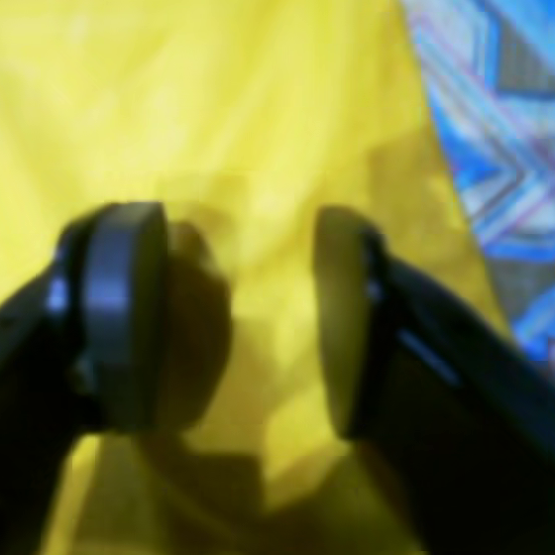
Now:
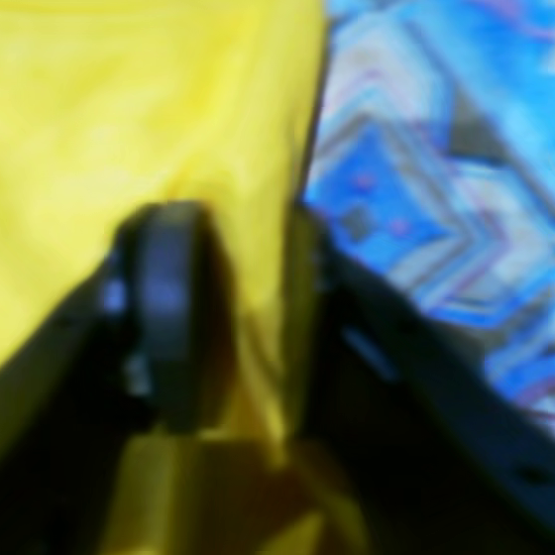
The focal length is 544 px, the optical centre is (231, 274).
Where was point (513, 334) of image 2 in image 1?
out of view
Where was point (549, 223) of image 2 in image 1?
out of view
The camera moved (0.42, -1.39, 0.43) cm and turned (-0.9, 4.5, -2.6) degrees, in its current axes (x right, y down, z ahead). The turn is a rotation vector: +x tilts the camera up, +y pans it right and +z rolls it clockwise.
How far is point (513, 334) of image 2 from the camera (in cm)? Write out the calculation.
Same point in image 1: out of view, so can't triangulate
Depth ≈ 12.2 cm
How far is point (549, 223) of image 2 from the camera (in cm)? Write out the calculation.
Same point in image 1: out of view, so can't triangulate
Depth ≈ 12.5 cm
